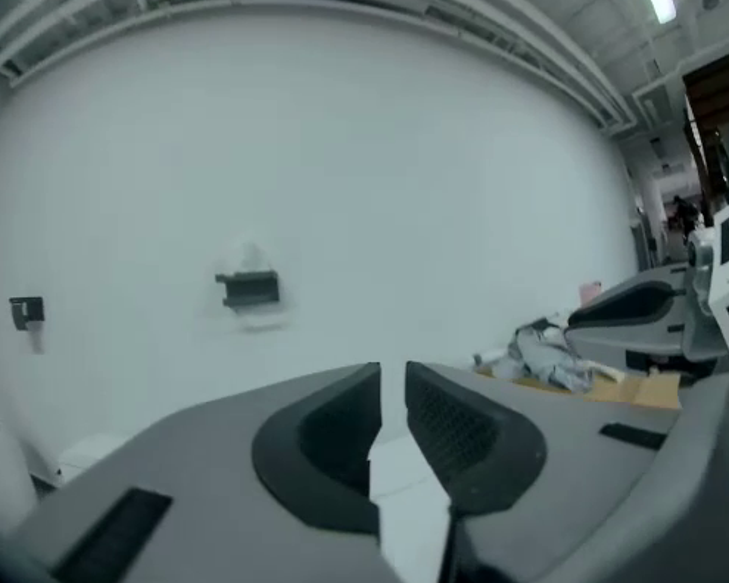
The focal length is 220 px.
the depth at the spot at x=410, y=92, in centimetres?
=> about 81.2 cm
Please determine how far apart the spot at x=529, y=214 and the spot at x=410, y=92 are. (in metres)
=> about 0.937 m
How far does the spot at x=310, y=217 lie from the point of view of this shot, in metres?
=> about 0.745 m
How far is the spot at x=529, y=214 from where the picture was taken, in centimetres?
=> about 99.8 cm
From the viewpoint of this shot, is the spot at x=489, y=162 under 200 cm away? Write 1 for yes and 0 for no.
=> 1
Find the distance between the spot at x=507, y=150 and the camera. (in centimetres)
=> about 96.0 cm
